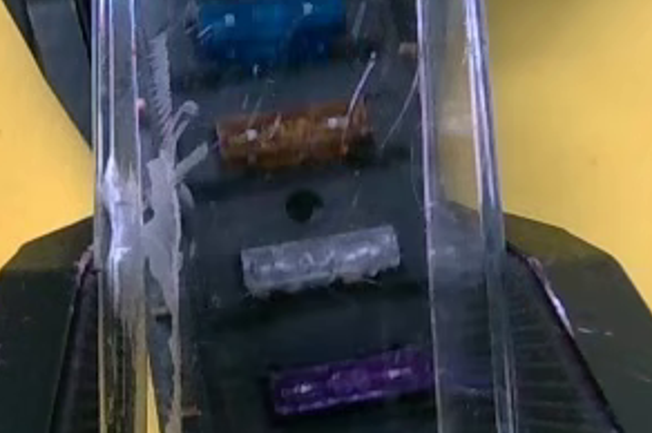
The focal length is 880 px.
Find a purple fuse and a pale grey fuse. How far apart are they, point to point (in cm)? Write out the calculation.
Purple fuse: at (394, 376), depth ≈ 9.1 cm
Pale grey fuse: at (349, 255), depth ≈ 9.2 cm
Gap in the image plane ≈ 1.3 cm
Depth gap = 9.2 - 9.1 = 0.1 cm
Distance = √(gap in the image plane² + depth gap²) = √(1.3² + 0.1²) = 1.3 cm
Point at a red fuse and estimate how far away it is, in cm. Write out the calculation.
Location: (320, 132)
Edge pixels: (219, 148), (369, 127)
Span in pixels = √((369 - 219)² + (148 - 127)²) = 151 px
True span ≈ 1.7 cm
Depth = focal length × true span / span in pixels = 880 × 1.7 / 151 = 9.9 cm
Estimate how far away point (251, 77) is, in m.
0.099
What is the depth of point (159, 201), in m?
0.094
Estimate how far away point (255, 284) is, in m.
0.092
